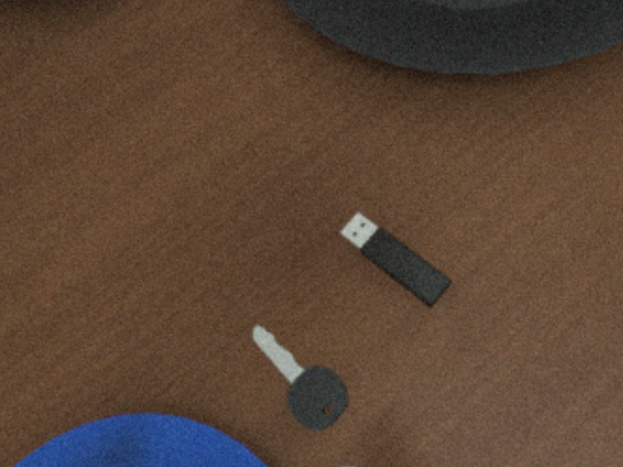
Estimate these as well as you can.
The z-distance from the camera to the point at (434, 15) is 26.1 centimeters.
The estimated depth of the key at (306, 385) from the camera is 21.7 centimeters.
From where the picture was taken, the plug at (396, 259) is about 22.2 centimeters away.
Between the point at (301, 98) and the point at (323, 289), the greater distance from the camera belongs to the point at (301, 98).
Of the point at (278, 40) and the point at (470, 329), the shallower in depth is the point at (470, 329).
